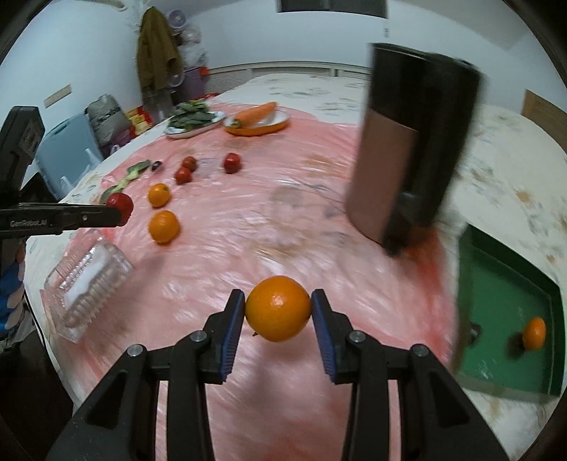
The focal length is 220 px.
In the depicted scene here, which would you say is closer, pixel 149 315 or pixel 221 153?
pixel 149 315

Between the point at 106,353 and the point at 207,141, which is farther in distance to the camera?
the point at 207,141

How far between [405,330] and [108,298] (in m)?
0.333

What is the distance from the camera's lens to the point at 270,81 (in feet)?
3.165

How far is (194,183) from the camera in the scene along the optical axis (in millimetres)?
354

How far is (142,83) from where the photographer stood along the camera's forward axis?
1.199 m

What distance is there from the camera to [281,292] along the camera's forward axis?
110 mm

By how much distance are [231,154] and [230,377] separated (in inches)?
13.20

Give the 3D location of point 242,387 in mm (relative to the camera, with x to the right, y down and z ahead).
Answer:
(-27, 116, 139)

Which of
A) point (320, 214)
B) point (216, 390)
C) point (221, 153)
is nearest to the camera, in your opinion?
point (216, 390)

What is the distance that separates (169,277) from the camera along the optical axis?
8.61 inches

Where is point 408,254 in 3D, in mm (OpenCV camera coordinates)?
(166, 21, 239)

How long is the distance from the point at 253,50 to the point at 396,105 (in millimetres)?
2108

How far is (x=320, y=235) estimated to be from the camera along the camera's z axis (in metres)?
0.260

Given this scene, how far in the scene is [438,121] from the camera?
10.3cm

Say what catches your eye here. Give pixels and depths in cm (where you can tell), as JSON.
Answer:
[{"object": "tall dark box", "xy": [408, 142], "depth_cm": 16.5}, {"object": "pink plastic sheet", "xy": [283, 212], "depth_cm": 28.4}, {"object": "green tray", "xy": [503, 354]}, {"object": "orange bowl", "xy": [258, 127], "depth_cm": 46.2}]

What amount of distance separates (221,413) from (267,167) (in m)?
0.350

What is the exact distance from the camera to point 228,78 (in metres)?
1.754
